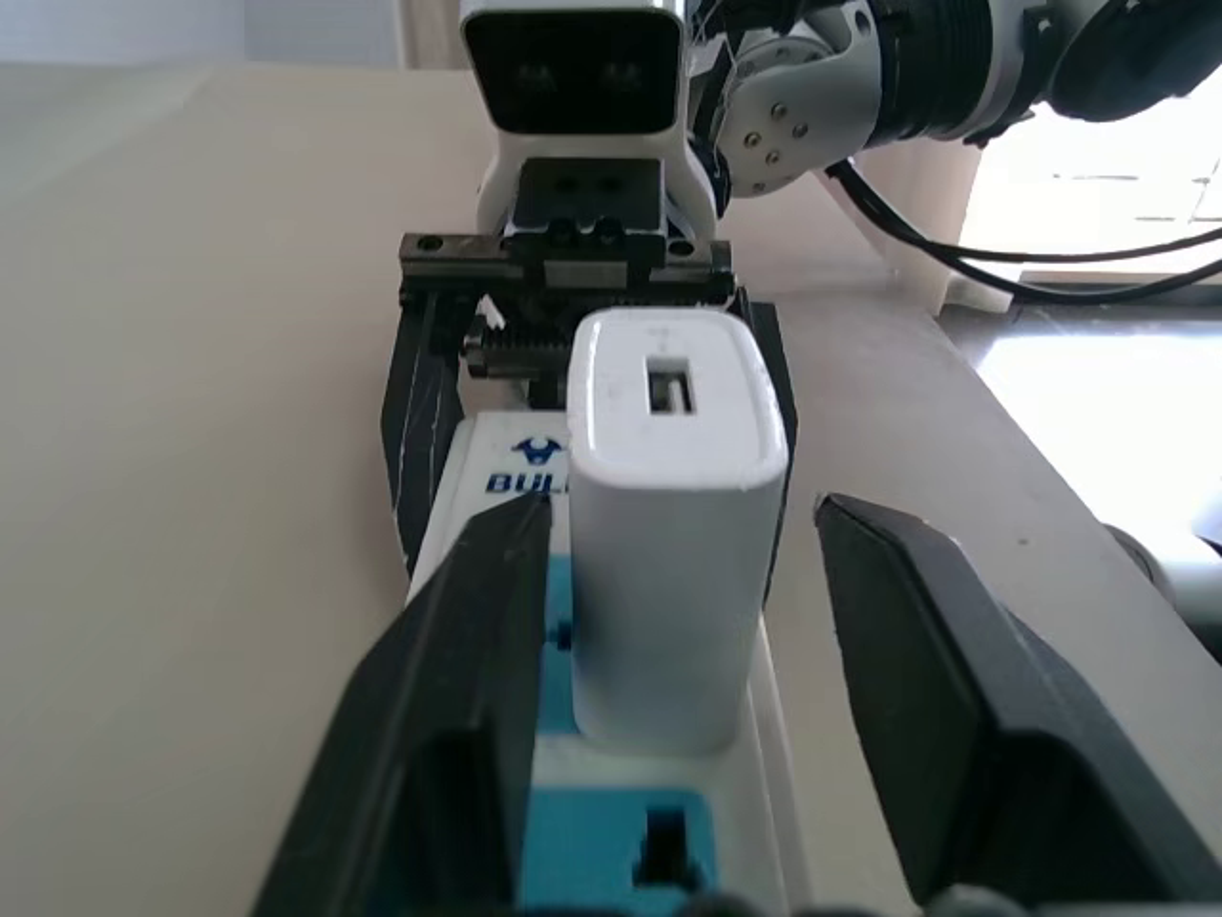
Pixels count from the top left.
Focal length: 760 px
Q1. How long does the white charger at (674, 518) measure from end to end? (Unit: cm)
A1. 6.1 centimetres.

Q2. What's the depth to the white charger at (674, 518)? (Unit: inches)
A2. 3.2 inches.

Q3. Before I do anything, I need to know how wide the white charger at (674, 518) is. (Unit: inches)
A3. 0.9 inches.

